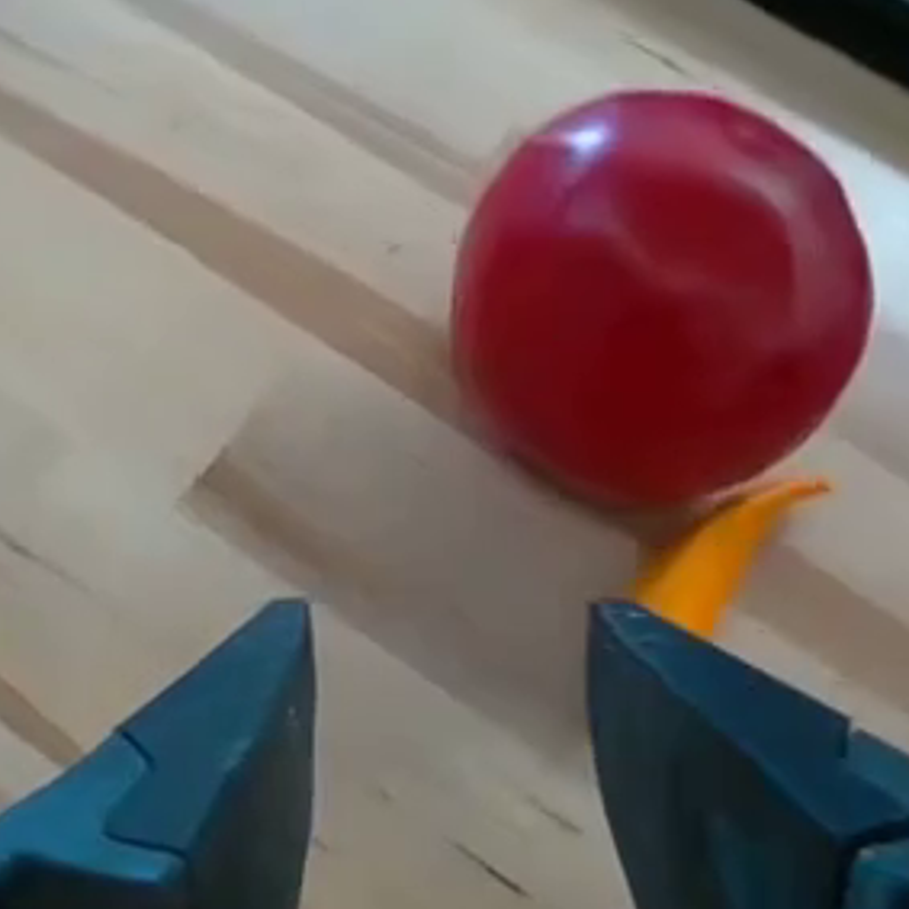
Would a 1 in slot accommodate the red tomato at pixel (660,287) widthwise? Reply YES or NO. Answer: NO
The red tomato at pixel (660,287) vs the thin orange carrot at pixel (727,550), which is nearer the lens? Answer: red tomato
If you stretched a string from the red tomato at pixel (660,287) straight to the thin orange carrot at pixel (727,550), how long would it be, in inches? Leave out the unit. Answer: 2.2
